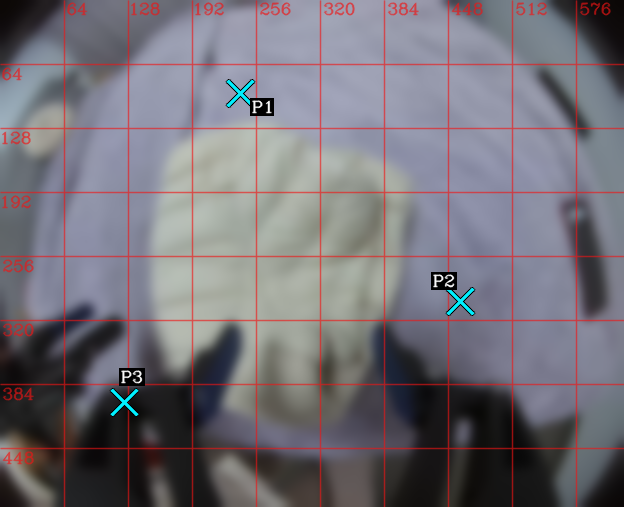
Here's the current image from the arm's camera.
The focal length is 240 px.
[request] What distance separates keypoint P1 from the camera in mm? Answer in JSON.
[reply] {"answer_mm": 309}
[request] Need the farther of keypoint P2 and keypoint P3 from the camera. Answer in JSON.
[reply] {"answer": "keypoint P2"}
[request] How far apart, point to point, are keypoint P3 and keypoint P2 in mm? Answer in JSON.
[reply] {"answer_mm": 262}
